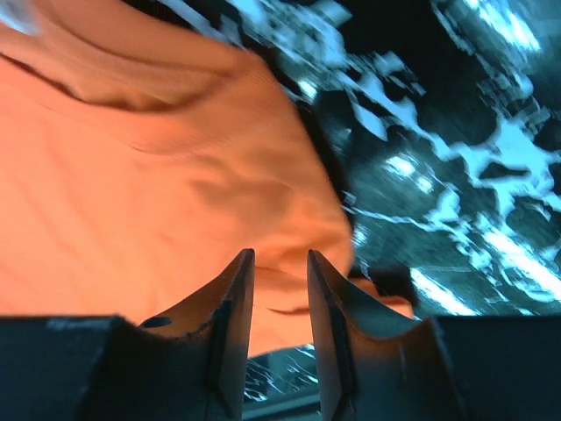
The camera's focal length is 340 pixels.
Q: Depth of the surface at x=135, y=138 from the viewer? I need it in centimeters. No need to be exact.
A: 17cm
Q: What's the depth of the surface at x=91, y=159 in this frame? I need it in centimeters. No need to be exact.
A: 19cm
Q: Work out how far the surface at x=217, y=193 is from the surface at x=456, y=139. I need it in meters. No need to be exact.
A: 0.11m
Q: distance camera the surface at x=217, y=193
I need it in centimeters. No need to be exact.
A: 17cm
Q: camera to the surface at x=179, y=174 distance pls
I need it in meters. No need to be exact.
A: 0.17m
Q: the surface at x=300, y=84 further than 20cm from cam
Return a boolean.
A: False
